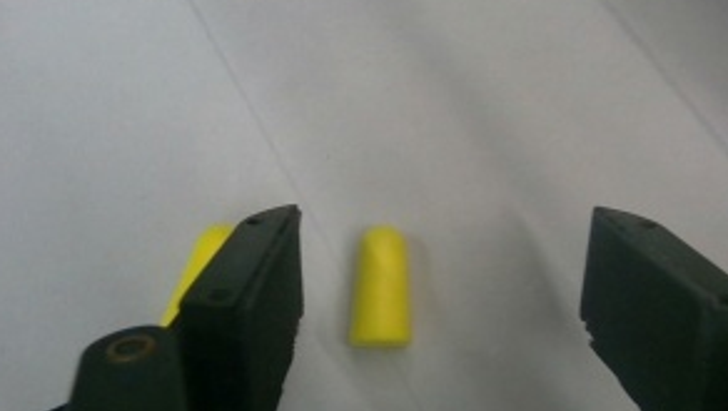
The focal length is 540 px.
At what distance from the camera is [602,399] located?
109mm

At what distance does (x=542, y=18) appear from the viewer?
0.14 metres

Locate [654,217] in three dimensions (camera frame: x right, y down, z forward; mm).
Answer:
(66, 3, 120)

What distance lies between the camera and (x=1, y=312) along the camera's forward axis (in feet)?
0.39

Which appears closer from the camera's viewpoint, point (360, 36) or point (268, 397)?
point (268, 397)

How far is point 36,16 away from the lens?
14.3 cm

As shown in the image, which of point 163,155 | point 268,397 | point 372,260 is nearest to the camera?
point 268,397

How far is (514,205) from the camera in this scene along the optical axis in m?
0.12

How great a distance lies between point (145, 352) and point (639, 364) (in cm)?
6.8

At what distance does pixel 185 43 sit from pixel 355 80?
0.04m

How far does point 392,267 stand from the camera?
0.11 meters

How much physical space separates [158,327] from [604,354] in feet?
0.23

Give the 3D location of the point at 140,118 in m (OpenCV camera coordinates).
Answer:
(-0.053, -0.021, 0.133)

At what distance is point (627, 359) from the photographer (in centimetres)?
8.1

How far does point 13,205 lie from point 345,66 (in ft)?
0.27

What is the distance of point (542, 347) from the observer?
113mm

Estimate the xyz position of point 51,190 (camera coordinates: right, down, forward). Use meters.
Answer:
(-0.071, -0.003, 0.128)

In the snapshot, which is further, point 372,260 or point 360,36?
point 360,36

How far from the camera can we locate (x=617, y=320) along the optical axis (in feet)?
0.27

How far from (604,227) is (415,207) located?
4.6 cm

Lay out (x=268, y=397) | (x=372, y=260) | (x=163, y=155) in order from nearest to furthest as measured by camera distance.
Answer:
(x=268, y=397)
(x=372, y=260)
(x=163, y=155)

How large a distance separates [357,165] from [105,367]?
76 millimetres
